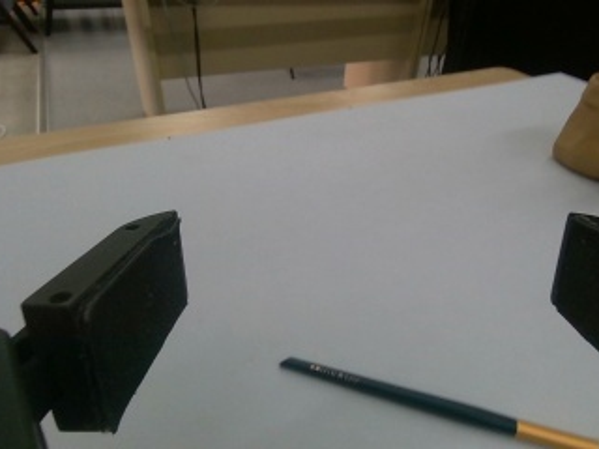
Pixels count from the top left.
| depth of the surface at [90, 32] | 3.146 metres. |
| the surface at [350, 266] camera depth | 0.256 metres. |
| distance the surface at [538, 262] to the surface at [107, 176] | 0.322 metres. |
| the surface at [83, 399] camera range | 0.066 metres. |
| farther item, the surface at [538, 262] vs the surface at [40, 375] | The surface at [538, 262]. |
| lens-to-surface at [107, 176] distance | 0.325 metres. |
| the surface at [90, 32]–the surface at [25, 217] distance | 3.490 metres. |
